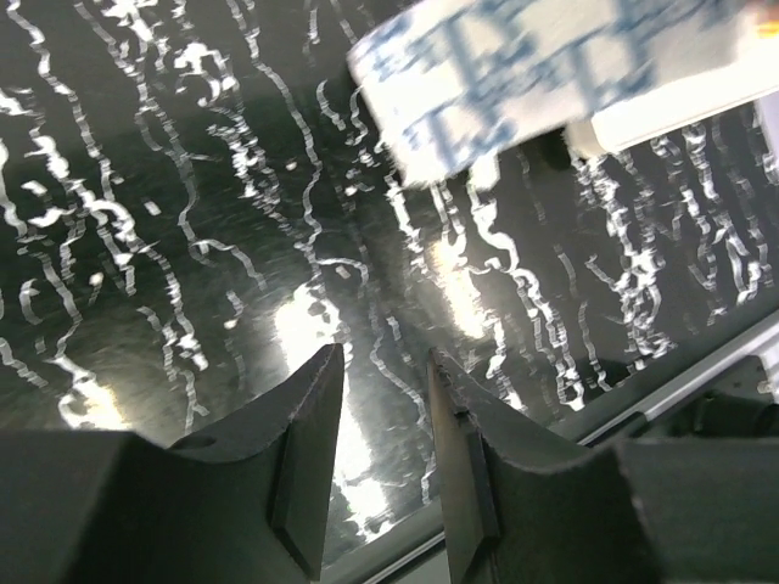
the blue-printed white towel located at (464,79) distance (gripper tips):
279 mm
